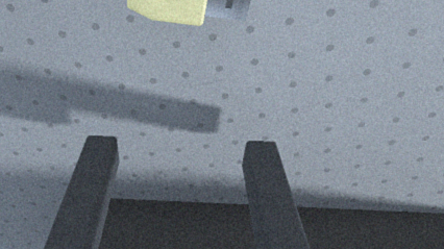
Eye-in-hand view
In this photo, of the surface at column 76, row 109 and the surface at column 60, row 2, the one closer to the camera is the surface at column 60, row 2.
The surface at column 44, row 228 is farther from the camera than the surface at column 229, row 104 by 4.7 centimeters.
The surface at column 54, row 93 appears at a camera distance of 10.2 centimeters.
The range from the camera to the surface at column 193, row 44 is 9.3 centimeters.
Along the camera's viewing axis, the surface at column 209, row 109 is 11.0 centimeters out.
